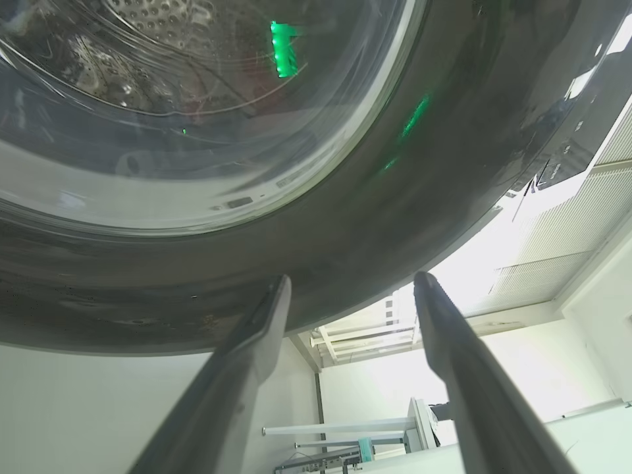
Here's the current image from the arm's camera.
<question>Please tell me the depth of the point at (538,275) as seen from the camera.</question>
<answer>From where the picture was taken, the point at (538,275) is about 2.25 m away.</answer>
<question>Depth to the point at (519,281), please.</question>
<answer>Along the camera's viewing axis, the point at (519,281) is 2.30 m out.</answer>
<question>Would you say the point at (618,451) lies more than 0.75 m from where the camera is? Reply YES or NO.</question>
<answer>YES.</answer>
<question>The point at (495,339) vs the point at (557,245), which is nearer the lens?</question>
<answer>Looking at the point at (495,339) and the point at (557,245), the camera sits closer to the point at (557,245).</answer>
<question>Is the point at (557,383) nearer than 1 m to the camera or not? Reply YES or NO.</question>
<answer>NO.</answer>
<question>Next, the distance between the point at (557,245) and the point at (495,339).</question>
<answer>Going straight from the point at (557,245) to the point at (495,339) covers 0.94 m.</answer>
